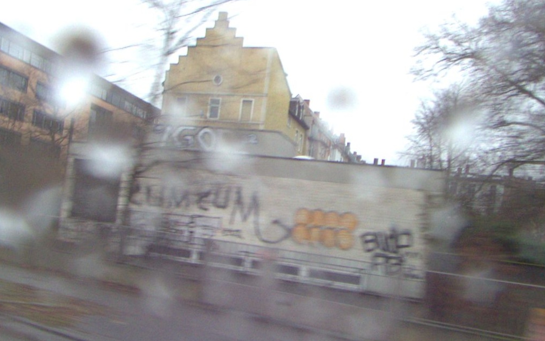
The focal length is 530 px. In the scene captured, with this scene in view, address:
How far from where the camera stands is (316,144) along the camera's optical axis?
7103 cm

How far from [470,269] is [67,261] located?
9.05m

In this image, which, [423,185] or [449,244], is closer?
[449,244]

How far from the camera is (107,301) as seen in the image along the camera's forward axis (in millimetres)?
9627

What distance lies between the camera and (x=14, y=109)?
31140 millimetres

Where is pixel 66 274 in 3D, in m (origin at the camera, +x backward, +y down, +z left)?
(-12.37, 2.38, 4.96)

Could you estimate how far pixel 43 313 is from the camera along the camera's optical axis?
810cm

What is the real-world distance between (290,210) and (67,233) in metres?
12.1

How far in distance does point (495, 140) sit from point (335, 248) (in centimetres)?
1535

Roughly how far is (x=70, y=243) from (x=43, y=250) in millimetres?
1036

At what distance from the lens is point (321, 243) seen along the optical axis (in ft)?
75.0

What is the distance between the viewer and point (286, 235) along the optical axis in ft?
76.6

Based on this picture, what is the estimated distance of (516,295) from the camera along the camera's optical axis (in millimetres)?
11814

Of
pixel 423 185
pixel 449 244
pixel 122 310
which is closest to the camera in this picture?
pixel 122 310

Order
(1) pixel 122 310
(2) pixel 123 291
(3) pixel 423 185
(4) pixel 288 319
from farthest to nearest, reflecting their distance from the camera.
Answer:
(3) pixel 423 185 → (2) pixel 123 291 → (4) pixel 288 319 → (1) pixel 122 310

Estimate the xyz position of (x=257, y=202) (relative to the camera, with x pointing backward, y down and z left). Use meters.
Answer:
(-24.04, 1.42, 0.67)

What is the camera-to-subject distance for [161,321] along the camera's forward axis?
859 centimetres

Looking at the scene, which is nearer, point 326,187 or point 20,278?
point 20,278

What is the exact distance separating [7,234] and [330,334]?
9.62 m

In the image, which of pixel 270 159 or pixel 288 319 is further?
pixel 270 159

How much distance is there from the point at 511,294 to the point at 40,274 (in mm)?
10296

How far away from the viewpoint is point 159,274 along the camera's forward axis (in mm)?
11130

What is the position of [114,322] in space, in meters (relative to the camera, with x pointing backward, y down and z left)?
(-8.11, 2.31, 2.52)
